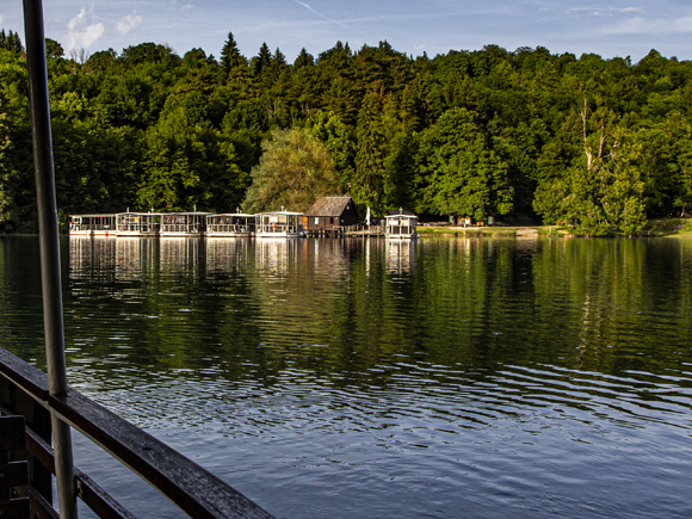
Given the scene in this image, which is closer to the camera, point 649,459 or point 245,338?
point 649,459

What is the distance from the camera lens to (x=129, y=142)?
74452 millimetres

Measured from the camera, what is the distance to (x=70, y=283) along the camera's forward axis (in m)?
32.6

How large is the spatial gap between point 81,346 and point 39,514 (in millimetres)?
15968

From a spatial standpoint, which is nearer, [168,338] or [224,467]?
[224,467]

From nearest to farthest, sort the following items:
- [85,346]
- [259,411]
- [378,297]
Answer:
[259,411] < [85,346] < [378,297]

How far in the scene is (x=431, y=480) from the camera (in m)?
10.6

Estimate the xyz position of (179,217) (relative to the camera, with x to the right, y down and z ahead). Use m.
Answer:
(-12.99, -3.25, 69.75)

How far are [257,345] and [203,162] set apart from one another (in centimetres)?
5885

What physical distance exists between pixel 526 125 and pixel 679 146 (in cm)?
1401

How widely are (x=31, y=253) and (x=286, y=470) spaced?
3759 centimetres

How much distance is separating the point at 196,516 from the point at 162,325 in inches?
822

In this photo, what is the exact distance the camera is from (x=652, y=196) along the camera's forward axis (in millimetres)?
70608

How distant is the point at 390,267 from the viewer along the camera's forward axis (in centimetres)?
4057

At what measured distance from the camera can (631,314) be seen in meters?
24.8

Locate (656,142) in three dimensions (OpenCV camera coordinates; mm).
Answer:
(23201, -8871, 70668)

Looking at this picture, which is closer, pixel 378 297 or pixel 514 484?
pixel 514 484

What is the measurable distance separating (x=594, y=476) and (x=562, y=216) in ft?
204

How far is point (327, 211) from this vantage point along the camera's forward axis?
69.6 metres

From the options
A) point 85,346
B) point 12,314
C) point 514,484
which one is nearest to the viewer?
point 514,484

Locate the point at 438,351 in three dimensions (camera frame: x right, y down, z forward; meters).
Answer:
(1.86, 1.88, 19.06)

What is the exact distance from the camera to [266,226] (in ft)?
225

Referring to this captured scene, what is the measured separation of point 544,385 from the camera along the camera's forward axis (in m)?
15.8
